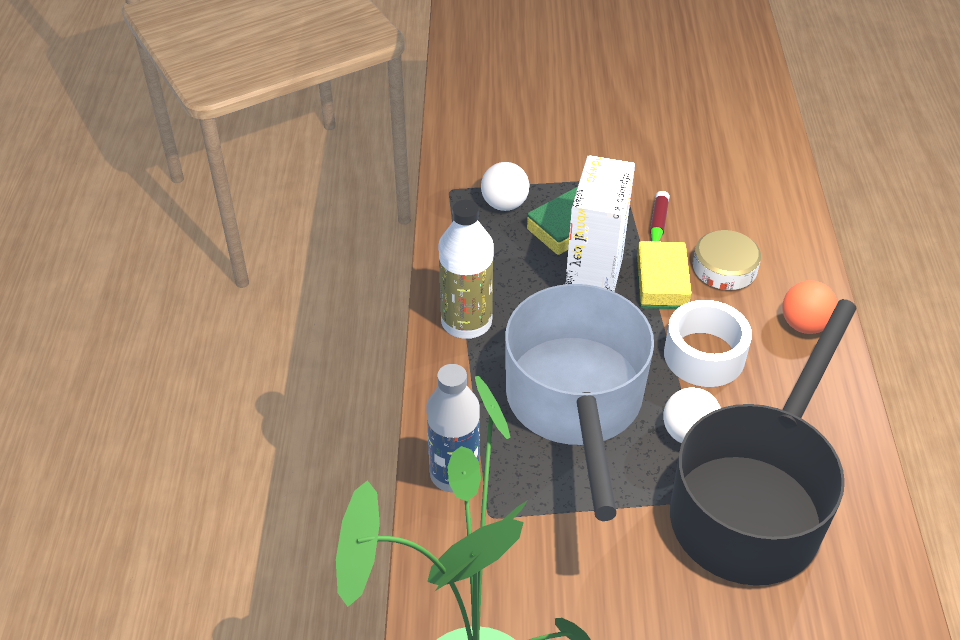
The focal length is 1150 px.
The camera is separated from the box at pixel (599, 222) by one hundred thirty-six centimetres.
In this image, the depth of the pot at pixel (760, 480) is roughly one hundred twenty-nine centimetres.
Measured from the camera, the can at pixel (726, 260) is one hundred forty-eight centimetres away.
